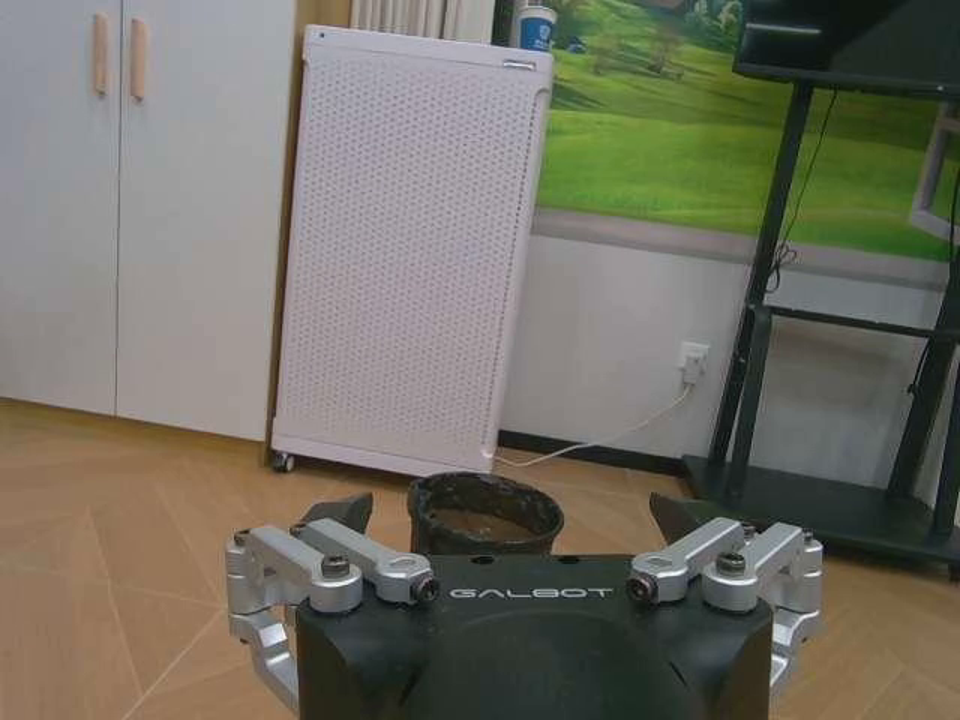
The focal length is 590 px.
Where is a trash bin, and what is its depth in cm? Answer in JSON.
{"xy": [483, 515], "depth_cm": 100.6}
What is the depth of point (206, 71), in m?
1.332
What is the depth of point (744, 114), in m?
1.687
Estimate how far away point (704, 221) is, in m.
1.755
